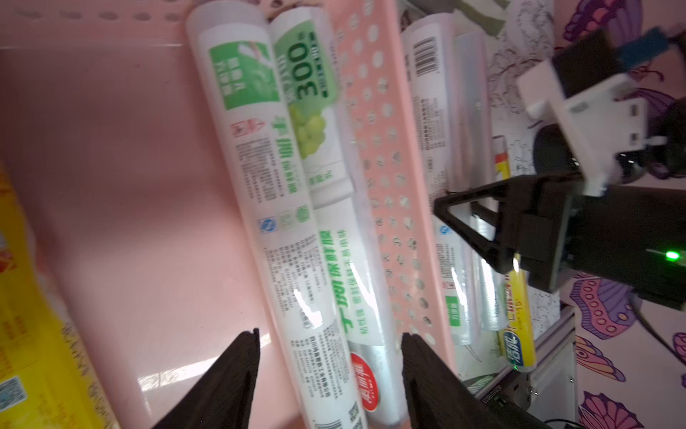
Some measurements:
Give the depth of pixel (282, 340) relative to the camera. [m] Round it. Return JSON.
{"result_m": 0.17}

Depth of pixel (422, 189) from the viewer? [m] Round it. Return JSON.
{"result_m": 0.16}

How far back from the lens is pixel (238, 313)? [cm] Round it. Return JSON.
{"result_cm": 18}

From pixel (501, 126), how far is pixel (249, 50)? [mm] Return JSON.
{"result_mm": 357}

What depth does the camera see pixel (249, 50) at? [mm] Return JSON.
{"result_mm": 133}

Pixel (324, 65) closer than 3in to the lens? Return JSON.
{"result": false}

